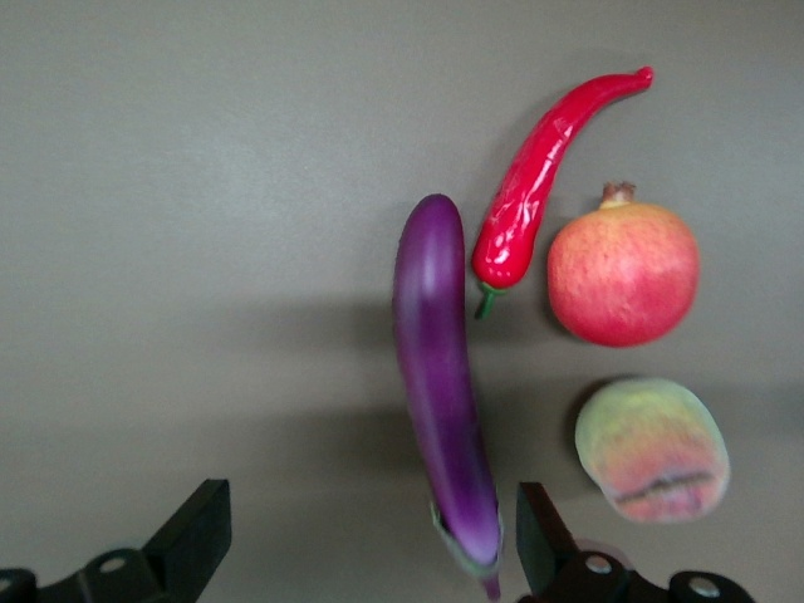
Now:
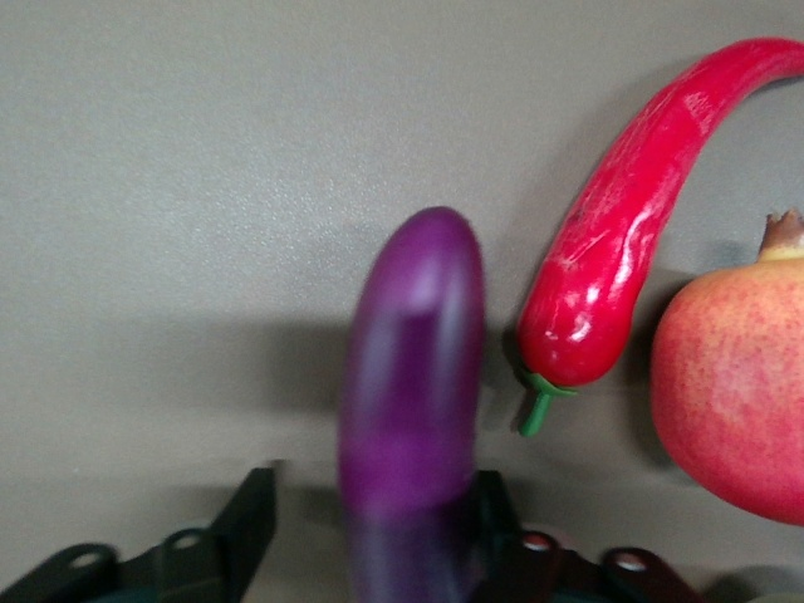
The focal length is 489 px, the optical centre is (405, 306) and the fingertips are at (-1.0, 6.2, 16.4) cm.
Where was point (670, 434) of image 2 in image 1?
[554, 307]
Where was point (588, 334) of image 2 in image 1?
[507, 257]
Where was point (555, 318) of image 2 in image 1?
[490, 250]
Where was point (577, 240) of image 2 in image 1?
[499, 206]
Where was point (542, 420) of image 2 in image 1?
[489, 308]
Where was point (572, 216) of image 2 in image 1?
[497, 193]
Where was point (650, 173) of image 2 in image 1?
[535, 166]
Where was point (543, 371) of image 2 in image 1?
[487, 280]
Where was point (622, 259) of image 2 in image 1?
[523, 214]
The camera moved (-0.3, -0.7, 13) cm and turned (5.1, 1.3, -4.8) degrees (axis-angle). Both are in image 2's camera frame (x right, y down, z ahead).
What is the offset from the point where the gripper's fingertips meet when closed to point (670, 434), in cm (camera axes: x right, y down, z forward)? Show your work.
Same point in image 1: (554, 307)
Lens distortion: small
With the camera's turn undone = (554, 307) rotated by (-5.1, -1.3, 4.8) degrees = (540, 362)
Shift in x = 540 - 670 = -130 px
Pixels from centre = 540 - 405 = 135 px
Depth = (focal length * move right - pixels from centre * move ahead) / shift = (489 * (-0.3) - 135 * 13) / (-130) = (-146.7 - 1755) / (-130) = -1901.7 / (-130) = 14.6 cm
Right of the camera = (x - centre x) * depth / focal length = (670 - 405) * 14.6 / 489 = 7.9 cm
Down from the camera = (y - centre y) * depth / focal length = (434 - 306) * 14.6 / 489 = 3.8 cm
Offset = (right, down, depth) - fingertips = (7.9, 3.8, 14.6) - (-1.0, 6.2, 16.4) = (8.9, -2.4, -1.8) cm
Between the fingers? no
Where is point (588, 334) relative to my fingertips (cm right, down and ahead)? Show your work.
Same point in image 1: (507, 257)
Lens distortion: small
With the camera's turn undone = (507, 257) rotated by (-5.1, -1.3, 4.8) degrees = (497, 309)
Shift in x = 497 - 588 = -91 px
Pixels from centre = 497 - 405 = 92 px
Depth = (focal length * move right - pixels from centre * move ahead) / shift = (489 * (-0.3) - 92 * 13) / (-91) = (-146.7 - 1196) / (-91) = -1342.7 / (-91) = 14.8 cm
Right of the camera = (x - centre x) * depth / focal length = (588 - 405) * 14.8 / 489 = 5.5 cm
Down from the camera = (y - centre y) * depth / focal length = (334 - 306) * 14.8 / 489 = 0.8 cm
Offset = (right, down, depth) - fingertips = (5.5, 0.8, 14.8) - (-1.0, 6.2, 16.4) = (6.5, -5.4, -1.6) cm
Between the fingers? no
